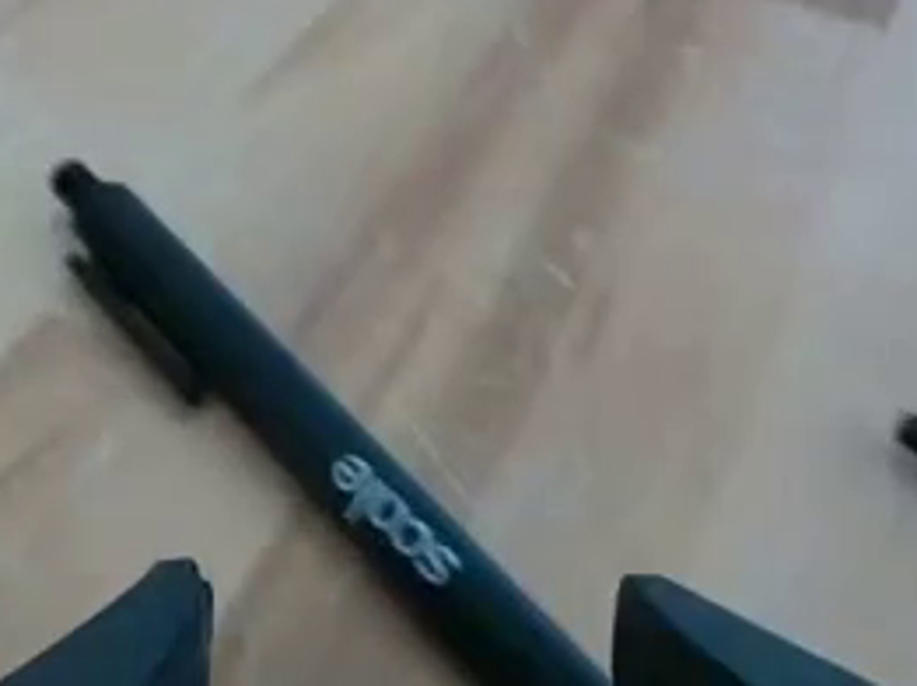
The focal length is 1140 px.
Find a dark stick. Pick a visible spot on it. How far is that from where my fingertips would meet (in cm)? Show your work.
Where the fingertips would meet: at (414, 628), depth ≈ 11.0 cm
Dark stick: at (208, 344), depth ≈ 14.6 cm
Ahead = object depth - fingertip depth = 14.6 - 11.0 = 3.6 cm
Right of the fingertips ≈ -2.3 cm
Down from the fingertips ≈ -3.0 cm
Distance = sqrt(ahead^2 + right^2 + down^2) = sqrt(3.6^2 + (-2.3)^2 + (-3.0)^2) = 5.2 cm
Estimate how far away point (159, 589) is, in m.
0.10
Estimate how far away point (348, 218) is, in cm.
16.6
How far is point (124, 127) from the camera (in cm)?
17.8
